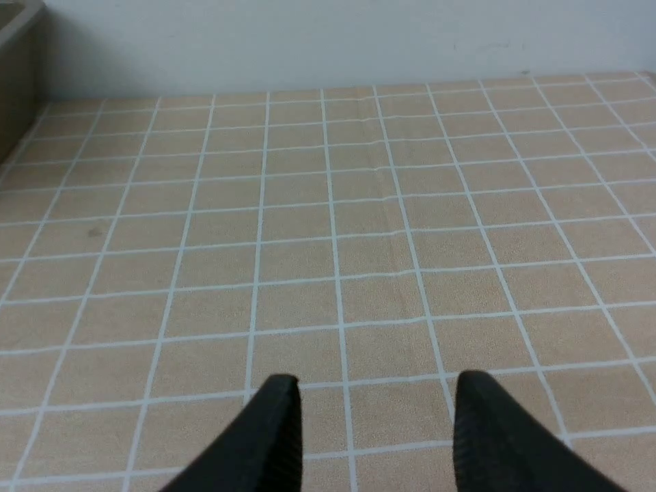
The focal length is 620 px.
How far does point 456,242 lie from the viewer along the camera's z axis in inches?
14.73

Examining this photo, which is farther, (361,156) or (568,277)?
(361,156)

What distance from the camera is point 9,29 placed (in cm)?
45.3

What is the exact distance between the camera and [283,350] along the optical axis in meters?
0.313

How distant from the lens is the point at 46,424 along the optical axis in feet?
0.942

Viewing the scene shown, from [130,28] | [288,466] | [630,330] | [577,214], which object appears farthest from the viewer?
[130,28]

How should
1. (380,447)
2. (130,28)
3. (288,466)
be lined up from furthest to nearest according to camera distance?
(130,28) → (380,447) → (288,466)

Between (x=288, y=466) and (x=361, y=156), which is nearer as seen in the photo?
(x=288, y=466)

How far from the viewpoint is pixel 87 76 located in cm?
55.8

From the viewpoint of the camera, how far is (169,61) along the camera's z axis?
0.551 m

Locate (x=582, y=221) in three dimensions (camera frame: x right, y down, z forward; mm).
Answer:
(160, -16, 383)

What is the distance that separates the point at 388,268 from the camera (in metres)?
0.358

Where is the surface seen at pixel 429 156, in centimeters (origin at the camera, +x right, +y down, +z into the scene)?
(7.5, -6.6, 45.7)

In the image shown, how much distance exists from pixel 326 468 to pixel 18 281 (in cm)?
22.2

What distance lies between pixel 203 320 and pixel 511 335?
0.530ft

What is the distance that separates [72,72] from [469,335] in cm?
42.8

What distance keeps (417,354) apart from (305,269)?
0.298 feet

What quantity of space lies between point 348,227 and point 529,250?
0.366 feet

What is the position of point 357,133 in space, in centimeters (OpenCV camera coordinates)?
(2.3, -8.9, 49.3)

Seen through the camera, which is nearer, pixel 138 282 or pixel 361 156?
pixel 138 282

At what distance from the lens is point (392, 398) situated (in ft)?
0.933

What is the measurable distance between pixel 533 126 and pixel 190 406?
34.3 centimetres

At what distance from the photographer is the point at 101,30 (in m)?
0.534
